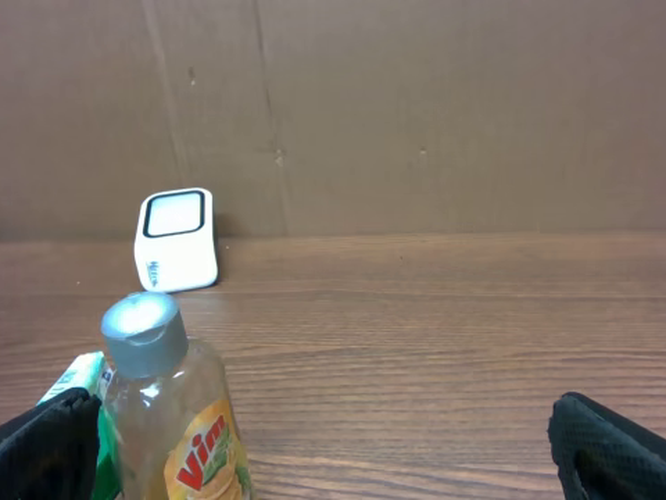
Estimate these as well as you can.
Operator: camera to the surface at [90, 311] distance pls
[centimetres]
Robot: Roughly 51.1 cm.
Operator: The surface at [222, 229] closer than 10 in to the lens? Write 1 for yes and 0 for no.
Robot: 0
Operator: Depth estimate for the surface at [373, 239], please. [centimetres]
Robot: Roughly 62.4 cm.
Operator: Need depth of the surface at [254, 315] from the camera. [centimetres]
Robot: Roughly 47.3 cm.
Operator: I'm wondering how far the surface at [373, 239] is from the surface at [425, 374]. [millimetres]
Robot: Roughly 278 mm.
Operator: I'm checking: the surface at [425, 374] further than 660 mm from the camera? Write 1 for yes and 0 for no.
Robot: 0
